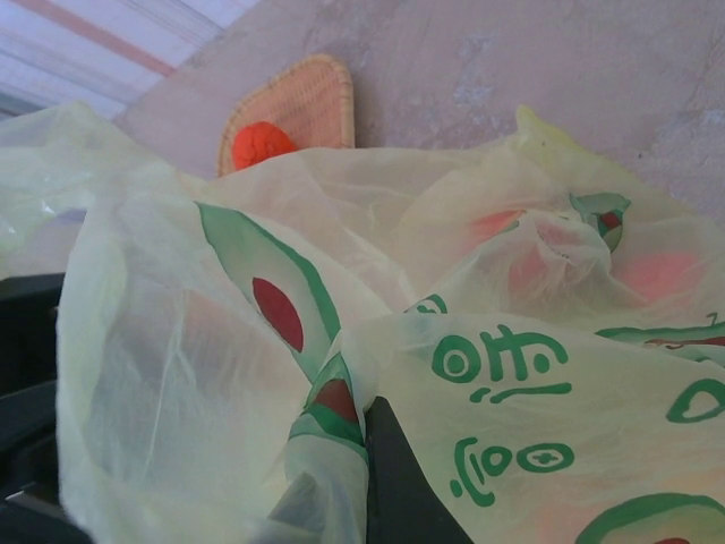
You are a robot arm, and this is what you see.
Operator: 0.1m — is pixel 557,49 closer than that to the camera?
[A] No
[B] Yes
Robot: A
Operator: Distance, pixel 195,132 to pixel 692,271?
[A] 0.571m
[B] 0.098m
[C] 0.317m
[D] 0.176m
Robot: A
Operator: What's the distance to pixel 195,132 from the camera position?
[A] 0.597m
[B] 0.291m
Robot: A
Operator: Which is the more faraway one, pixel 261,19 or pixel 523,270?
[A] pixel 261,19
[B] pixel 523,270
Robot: A
